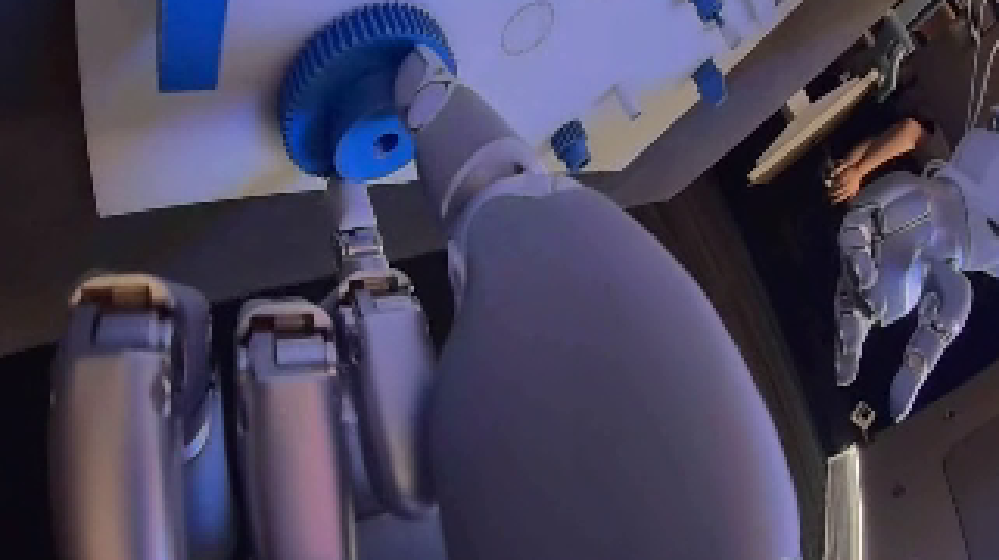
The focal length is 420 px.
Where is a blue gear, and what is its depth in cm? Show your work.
Pixel: (362, 91)
Opposite edges: (320, 175), (401, 3)
Apparent size = √((401 - 320)² + (175 - 3)²) = 190 px
Physical size ≈ 5.5 cm
Distance from the camera = focal length · physical size / apparent size = 420 · 5.5 / 190 = 12.2 cm
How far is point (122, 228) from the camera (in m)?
0.127
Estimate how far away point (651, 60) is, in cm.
21.6
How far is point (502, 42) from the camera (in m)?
0.151
